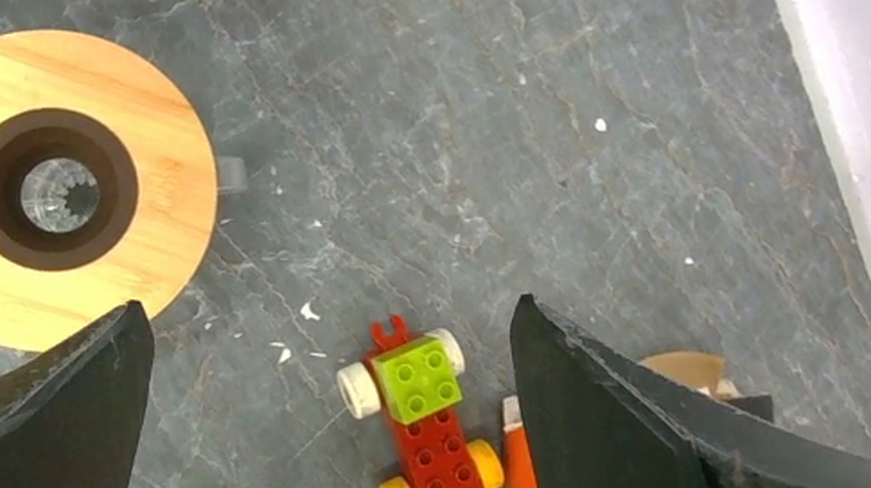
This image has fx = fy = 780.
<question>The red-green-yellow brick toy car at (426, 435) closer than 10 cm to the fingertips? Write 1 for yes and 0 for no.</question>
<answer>0</answer>
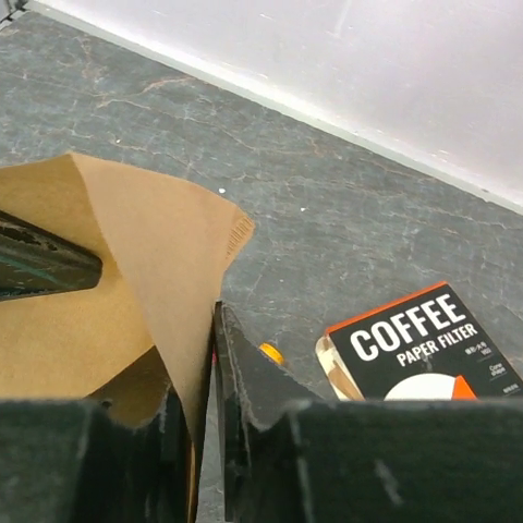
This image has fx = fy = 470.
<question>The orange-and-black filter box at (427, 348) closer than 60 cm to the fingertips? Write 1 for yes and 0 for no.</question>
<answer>1</answer>
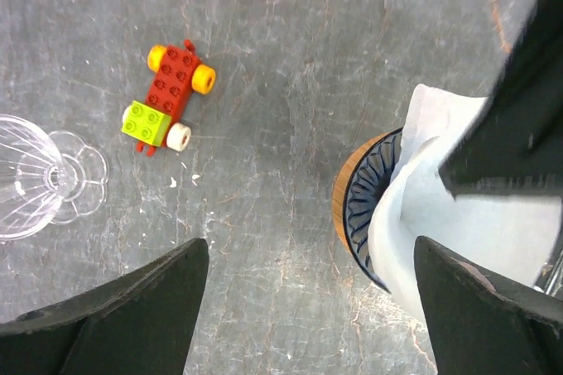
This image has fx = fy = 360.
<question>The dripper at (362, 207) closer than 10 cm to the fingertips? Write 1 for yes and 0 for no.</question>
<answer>1</answer>
